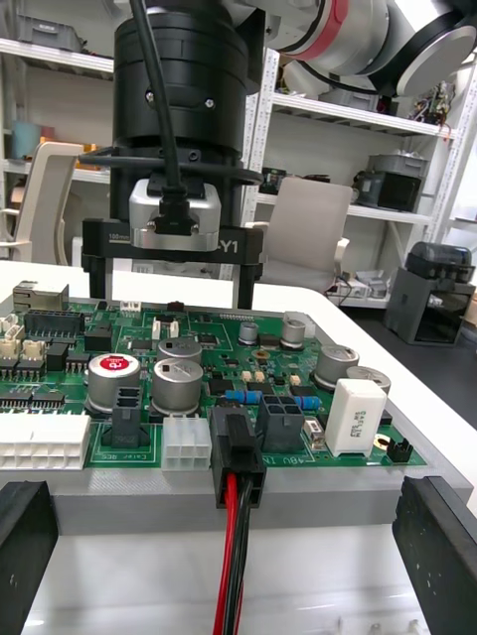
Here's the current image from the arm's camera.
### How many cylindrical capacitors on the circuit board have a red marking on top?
One

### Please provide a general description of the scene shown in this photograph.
A green circuit board populated with capacitors and connectors rests in a grey frame on a white table, with red and black wires attached to a black connector at its front edge. Behind it stands part of a robot arm with a dark gripper, and the background contains office chairs and white shelving holding assorted equipment.

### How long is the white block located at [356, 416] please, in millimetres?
The maximum extent of the white block located at [356, 416] is roughly 26 mm.

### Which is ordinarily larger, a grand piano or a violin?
A grand piano

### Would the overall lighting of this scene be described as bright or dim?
Bright

